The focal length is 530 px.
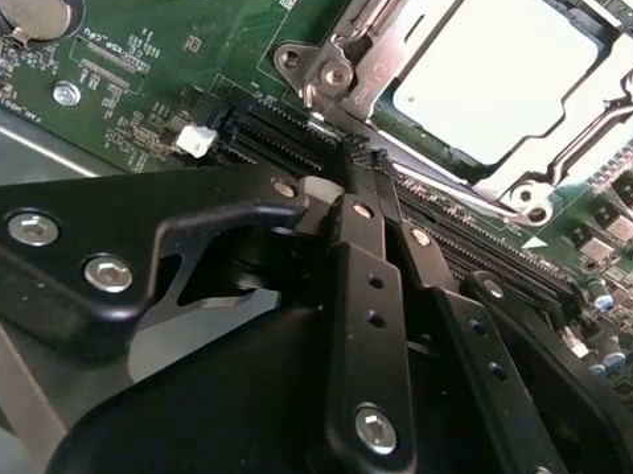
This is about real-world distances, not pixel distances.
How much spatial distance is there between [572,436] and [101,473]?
3.15 inches

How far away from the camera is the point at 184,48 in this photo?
5.73 inches

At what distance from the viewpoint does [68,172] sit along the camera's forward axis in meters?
0.16

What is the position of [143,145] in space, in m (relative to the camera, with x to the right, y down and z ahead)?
(-0.055, -0.029, 0.166)

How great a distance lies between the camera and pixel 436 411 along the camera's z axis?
8.1 cm

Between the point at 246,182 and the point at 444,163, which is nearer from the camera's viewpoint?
the point at 246,182

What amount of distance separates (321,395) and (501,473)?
0.03 metres

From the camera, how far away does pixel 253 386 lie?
0.07 m

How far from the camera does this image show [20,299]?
0.220ft

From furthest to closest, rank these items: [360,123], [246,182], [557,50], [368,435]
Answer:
[360,123]
[557,50]
[246,182]
[368,435]

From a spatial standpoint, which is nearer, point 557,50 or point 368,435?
point 368,435

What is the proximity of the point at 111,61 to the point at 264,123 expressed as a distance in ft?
0.16

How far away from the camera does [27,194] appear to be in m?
0.08

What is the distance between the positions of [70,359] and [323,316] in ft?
0.12

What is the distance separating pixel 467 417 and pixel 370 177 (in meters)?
0.07

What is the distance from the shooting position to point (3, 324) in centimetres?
6.9

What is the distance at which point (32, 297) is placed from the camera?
66mm

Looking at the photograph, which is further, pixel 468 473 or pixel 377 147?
pixel 377 147

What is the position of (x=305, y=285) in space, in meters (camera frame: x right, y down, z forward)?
(-0.002, 0.010, 0.108)

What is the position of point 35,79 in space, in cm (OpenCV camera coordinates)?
(-8.5, -4.7, 15.5)

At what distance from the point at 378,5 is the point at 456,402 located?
0.10m

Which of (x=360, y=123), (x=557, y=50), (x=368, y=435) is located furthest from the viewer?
(x=360, y=123)

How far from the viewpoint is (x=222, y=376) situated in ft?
0.23
